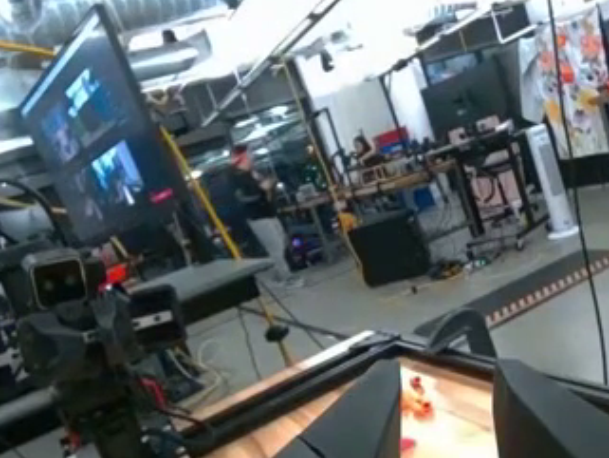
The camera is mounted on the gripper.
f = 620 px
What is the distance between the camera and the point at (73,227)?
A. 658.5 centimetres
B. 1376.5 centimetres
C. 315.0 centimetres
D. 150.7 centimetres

D. 150.7 centimetres

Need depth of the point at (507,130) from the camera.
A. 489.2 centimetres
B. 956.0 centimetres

A. 489.2 centimetres

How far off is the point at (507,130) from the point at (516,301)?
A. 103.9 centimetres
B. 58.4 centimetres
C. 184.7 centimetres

C. 184.7 centimetres

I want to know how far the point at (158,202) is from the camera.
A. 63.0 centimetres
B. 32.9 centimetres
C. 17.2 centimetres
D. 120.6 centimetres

D. 120.6 centimetres

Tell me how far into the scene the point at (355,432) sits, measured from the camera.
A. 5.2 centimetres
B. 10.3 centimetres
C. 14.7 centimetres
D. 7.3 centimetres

D. 7.3 centimetres

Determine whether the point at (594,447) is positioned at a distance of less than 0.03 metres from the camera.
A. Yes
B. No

B. No

